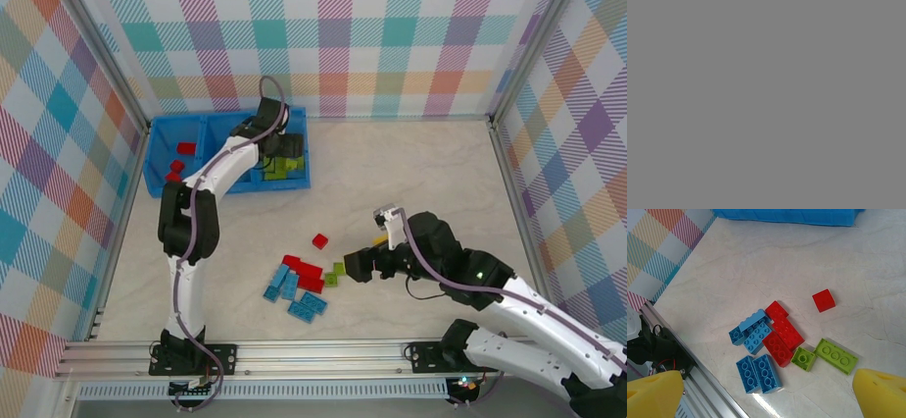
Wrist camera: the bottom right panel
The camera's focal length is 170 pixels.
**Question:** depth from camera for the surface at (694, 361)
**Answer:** 0.428m

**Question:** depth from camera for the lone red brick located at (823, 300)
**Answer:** 0.314m

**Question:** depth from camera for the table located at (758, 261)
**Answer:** 0.459m

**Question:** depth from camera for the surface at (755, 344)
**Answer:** 0.341m

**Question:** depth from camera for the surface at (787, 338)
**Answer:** 0.318m

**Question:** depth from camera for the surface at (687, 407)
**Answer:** 0.385m

